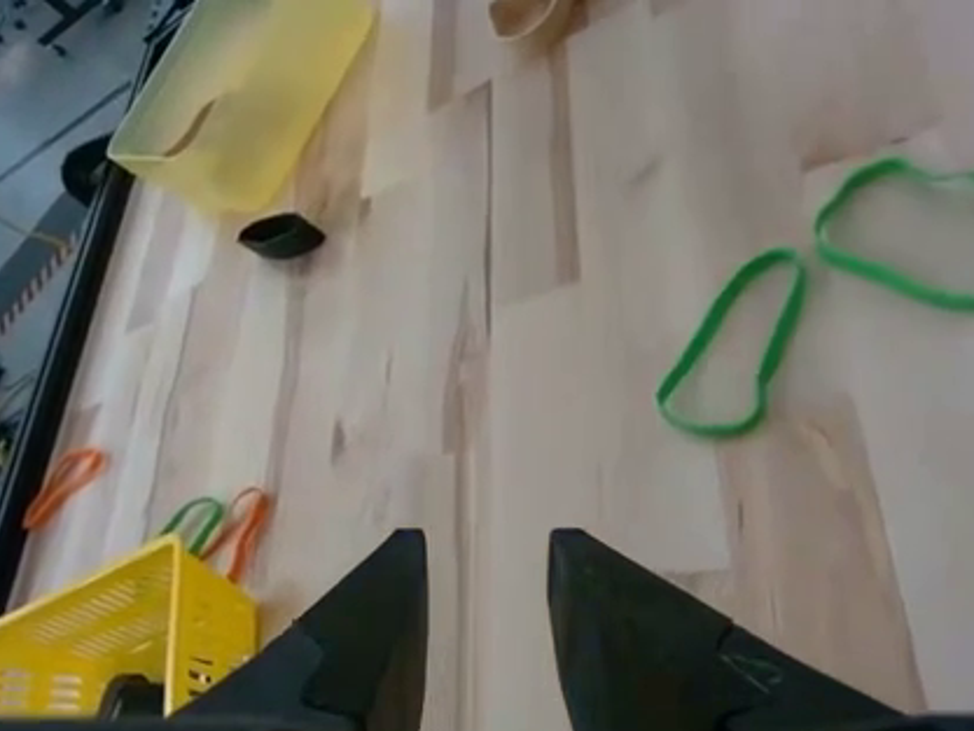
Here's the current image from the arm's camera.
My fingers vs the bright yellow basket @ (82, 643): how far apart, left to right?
Should be 7.1in left.
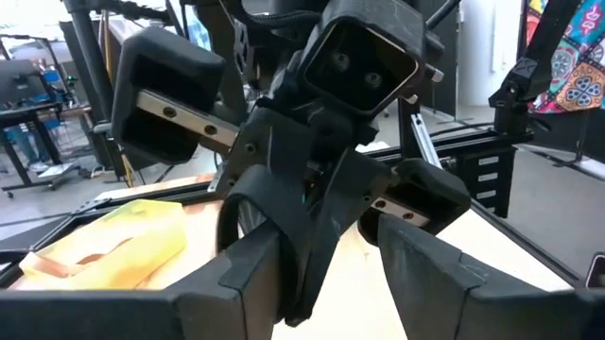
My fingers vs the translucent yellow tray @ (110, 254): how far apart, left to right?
Should be 10.4in left.
